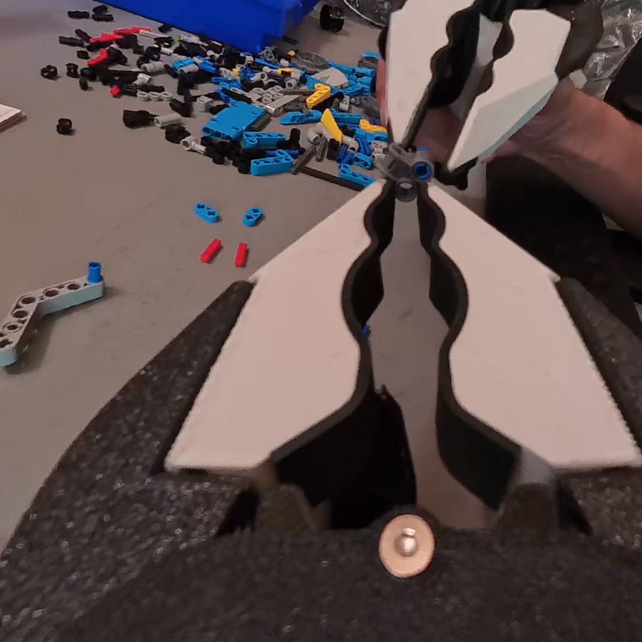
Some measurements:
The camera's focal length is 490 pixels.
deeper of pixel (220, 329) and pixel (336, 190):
Pixel (336, 190)
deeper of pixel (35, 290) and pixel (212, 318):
Pixel (35, 290)
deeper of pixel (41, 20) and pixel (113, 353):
Pixel (41, 20)
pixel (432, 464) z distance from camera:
214mm
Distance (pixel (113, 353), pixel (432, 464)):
139mm
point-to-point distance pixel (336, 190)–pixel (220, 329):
264mm
